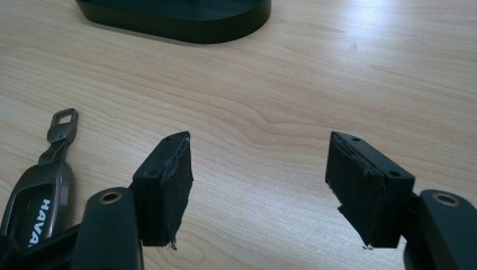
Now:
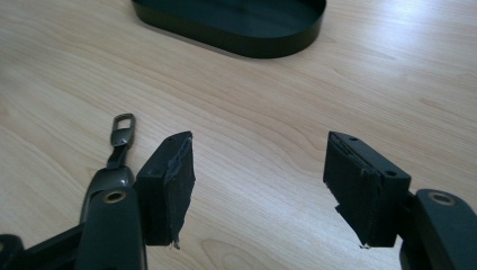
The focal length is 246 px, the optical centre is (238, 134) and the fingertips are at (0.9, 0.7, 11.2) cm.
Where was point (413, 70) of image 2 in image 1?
[362, 40]
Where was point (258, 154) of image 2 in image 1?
[207, 134]
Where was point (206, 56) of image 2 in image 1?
[155, 47]
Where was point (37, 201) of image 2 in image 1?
out of view
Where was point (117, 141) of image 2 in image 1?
[54, 136]
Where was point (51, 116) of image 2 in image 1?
out of view
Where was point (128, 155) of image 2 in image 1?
[68, 150]
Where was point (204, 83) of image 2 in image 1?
[152, 72]
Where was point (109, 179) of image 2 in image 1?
[41, 175]
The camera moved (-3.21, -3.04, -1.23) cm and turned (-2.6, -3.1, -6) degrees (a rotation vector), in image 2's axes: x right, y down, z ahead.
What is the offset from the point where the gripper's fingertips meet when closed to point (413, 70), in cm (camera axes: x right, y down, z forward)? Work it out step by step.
Match in image 1: (362, 40)
Lens distortion: small
Without the rotation = (362, 40) rotated by (2.6, 3.1, 6) degrees = (392, 39)
Shift in y = 39 - 70 = -31 px
Pixels from centre = 39 - 134 = -95 px
Depth = (focal length * move down - pixels from centre * move ahead) / shift = (246 * (-3.04) - (-95) * (-1.23)) / (-31) = (-747.84 - 116.85) / (-31) = -864.69 / (-31) = 27.9 cm
Right of the camera ~ 20.2 cm
Down from the camera ~ -7.4 cm
Offset = (right, down, depth) - fingertips = (20.2, -7.4, 27.9) - (0.9, 0.7, 11.2) = (19.3, -8.1, 16.7) cm
Between the fingers? no
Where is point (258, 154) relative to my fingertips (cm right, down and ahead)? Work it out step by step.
Match in image 1: (207, 134)
Lens distortion: small
Without the rotation = (207, 134) rotated by (2.6, 3.1, 6) degrees = (221, 120)
Shift in x = 221 - 258 = -37 px
Pixels from centre = 221 - 238 = -17 px
Depth = (focal length * move right - pixels from centre * move ahead) / shift = (246 * (-3.21) - (-17) * (-1.23)) / (-37) = (-789.66 - 20.91) / (-37) = -810.57 / (-37) = 21.9 cm
Right of the camera = (x - centre x) * depth / focal length = (258 - 238) * 21.9 / 246 = 1.8 cm
Down from the camera = (y - centre y) * depth / focal length = (154 - 134) * 21.9 / 246 = 1.8 cm
Offset = (right, down, depth) - fingertips = (1.8, 1.8, 21.9) - (0.9, 0.7, 11.2) = (0.9, 1.1, 10.7) cm
Between the fingers? no
